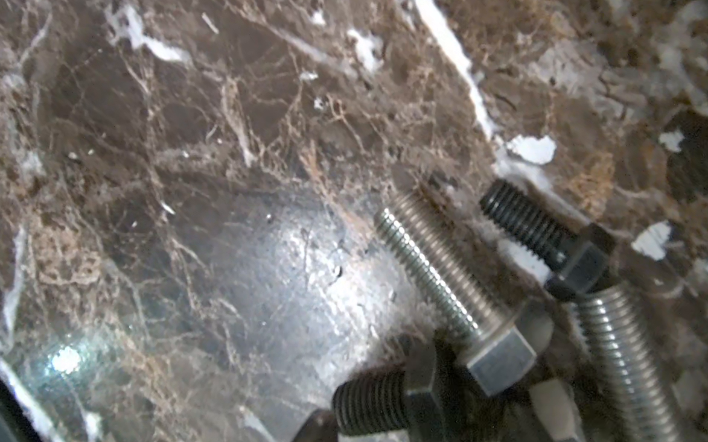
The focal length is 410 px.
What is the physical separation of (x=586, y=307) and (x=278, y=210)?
0.290ft

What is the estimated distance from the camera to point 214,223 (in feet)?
0.439

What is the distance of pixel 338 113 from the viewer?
119mm

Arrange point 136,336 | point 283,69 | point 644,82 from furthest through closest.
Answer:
1. point 136,336
2. point 283,69
3. point 644,82

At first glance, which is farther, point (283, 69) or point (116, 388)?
point (116, 388)

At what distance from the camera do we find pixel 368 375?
124 mm

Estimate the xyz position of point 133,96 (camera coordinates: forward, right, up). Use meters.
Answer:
(0.138, -0.067, 0.037)

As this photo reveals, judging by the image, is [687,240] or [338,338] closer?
[687,240]

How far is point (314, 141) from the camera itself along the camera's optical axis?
0.401 ft

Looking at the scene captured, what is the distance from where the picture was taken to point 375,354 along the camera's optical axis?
0.402 feet

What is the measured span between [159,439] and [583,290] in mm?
137

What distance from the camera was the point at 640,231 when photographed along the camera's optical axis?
0.098 meters

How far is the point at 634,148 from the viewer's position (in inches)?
3.81

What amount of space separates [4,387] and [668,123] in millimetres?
221

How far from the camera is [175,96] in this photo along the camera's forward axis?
13.4cm

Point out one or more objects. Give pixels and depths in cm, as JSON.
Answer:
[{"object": "short black screw", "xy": [392, 404], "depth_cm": 10.8}, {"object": "marble table", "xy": [217, 90], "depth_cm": 13.0}]

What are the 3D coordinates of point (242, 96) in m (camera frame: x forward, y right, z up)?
(0.128, -0.032, 0.035)

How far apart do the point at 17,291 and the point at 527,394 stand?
0.547 ft
